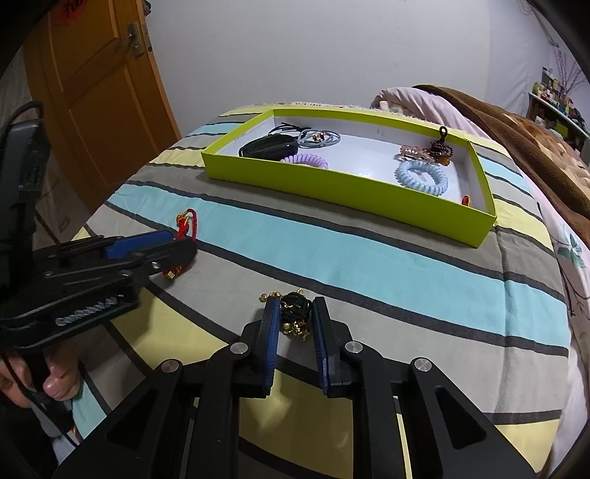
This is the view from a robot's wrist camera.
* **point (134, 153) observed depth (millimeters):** 889
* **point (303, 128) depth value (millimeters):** 291
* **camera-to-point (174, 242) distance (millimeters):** 140
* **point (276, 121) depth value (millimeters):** 302
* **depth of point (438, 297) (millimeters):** 120
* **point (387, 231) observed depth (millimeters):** 158
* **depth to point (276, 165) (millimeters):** 177
